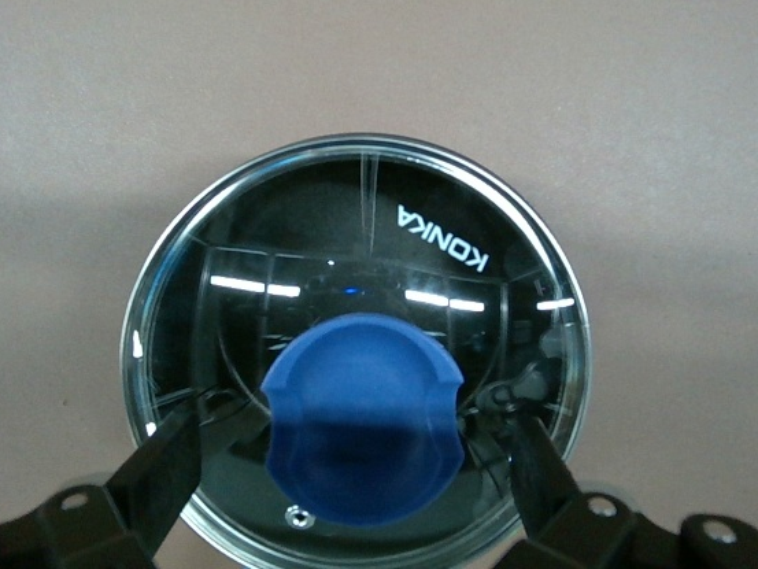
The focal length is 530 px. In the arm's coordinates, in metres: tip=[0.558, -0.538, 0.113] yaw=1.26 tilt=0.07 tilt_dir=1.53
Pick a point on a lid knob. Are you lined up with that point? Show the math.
Lid knob: pixel (363, 420)
Where the gripper would land: (356, 446)
Error right in the image ~ 0.003 m
Error up in the image ~ 0.015 m
Image right, in the arm's axes = (cos(yaw), sin(yaw)) = (cos(1.26), sin(1.26)) = (0.306, 0.952)
Image up, in the arm's axes = (-sin(yaw), cos(yaw)) = (-0.952, 0.306)
Move = error right * image right + error up * image up = 0.003 * (0.306, 0.952) + 0.015 * (-0.952, 0.306) = (-0.013, 0.007) m
Goal = tip + move = (0.558, -0.538) + (-0.013, 0.007) = (0.545, -0.531) m
Distance to move = sqrt((-0.013)**2 + 0.007**2) = 0.015 m
Lined up (within 0.02 m)? 0.015 < 0.02, so yes
